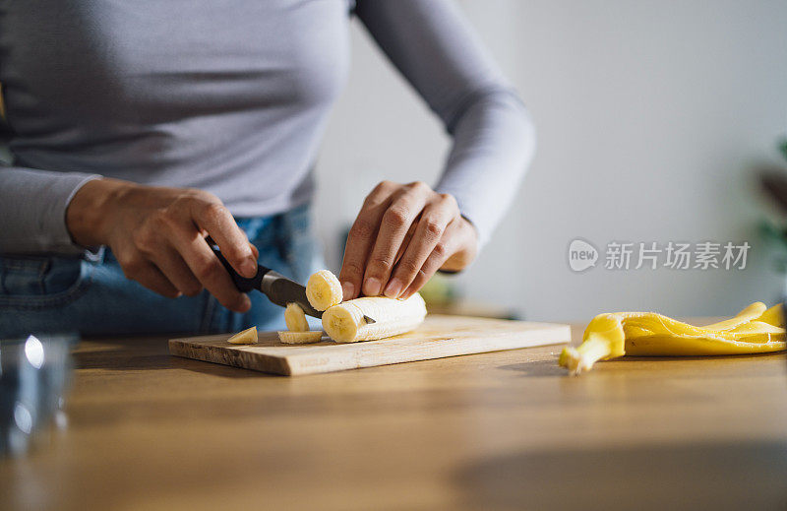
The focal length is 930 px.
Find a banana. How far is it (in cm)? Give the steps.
Location: (377, 310)
Opposite edges: (323, 325), (425, 310)
Span in pixels = sqrt((425 - 323)^2 + (325 - 310)^2) = 103 px
Physical span: about 8.7 cm
Distance from the camera = focal length * physical span / span in pixels = 930 * 8.7 / 103 = 78.6 cm
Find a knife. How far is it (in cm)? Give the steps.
Location: (269, 284)
Opposite edges: (205, 239), (322, 313)
Span in pixels = sqrt((322 - 205)^2 + (313 - 239)^2) = 138 px
Physical span: about 12.4 cm
Distance from the camera = focal length * physical span / span in pixels = 930 * 12.4 / 138 = 83.6 cm
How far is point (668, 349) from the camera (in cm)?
73.4
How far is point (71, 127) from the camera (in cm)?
91.6
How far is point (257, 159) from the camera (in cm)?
99.8
